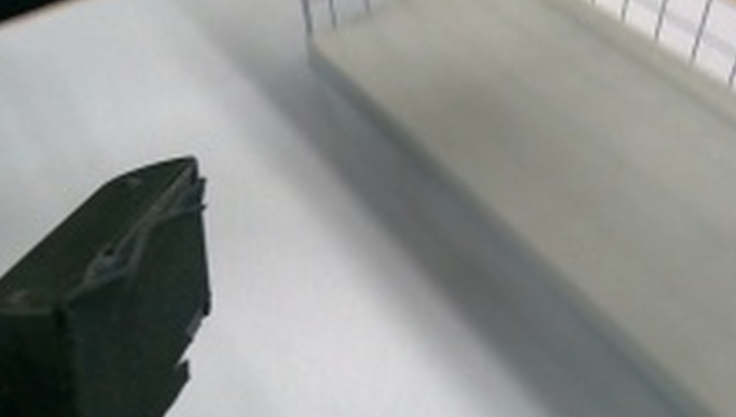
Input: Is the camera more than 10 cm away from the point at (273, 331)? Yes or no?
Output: yes
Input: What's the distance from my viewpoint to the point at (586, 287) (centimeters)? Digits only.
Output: 30.0
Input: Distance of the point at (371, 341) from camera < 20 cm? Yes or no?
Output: no
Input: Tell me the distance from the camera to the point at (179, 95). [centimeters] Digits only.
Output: 42.3
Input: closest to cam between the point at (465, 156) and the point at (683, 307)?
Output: point at (683, 307)
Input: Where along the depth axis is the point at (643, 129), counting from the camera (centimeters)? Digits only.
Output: 35.2
